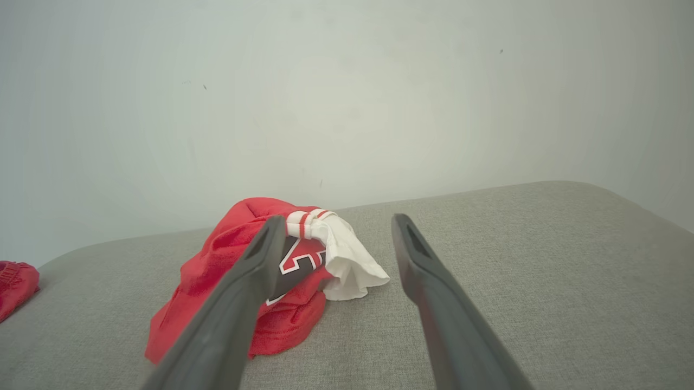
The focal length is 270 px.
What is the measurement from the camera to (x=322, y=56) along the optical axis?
1.621ft

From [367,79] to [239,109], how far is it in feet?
0.879

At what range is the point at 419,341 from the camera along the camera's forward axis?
0.211 metres

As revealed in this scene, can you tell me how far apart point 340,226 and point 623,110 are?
61.9 centimetres

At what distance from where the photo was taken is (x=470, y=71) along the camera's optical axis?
483mm

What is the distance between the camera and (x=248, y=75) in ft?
1.702

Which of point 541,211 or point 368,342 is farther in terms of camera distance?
point 541,211

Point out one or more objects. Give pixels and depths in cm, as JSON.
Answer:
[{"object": "garment", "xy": [205, 272], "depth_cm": 20.1}]

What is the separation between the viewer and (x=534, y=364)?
0.592 ft

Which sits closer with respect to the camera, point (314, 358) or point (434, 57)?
point (314, 358)

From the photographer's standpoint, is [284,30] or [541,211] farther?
[284,30]

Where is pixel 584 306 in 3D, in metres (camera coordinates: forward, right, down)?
(0.210, 0.192, 0.073)

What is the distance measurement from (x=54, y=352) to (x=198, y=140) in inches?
17.68

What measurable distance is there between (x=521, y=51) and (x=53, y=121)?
1.018m

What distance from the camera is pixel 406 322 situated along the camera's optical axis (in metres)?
0.228

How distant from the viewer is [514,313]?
216 mm

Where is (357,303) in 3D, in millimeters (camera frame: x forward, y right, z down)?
(254, 9, 83)

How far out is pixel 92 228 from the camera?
2.353 feet
